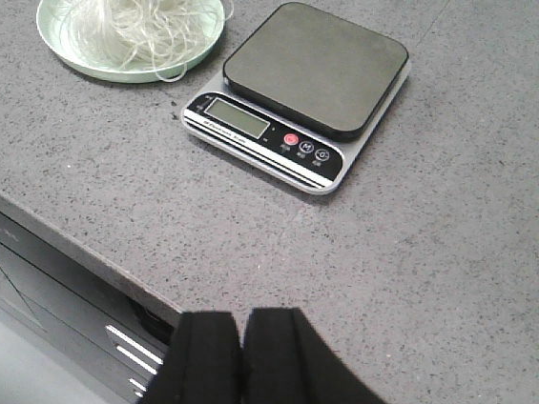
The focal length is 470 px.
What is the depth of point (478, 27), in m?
0.546
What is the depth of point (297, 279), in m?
0.347
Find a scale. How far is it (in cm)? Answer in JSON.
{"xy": [296, 102], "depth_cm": 39.8}
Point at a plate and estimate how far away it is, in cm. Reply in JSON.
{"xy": [52, 30], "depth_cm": 46.2}
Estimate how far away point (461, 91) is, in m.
0.479
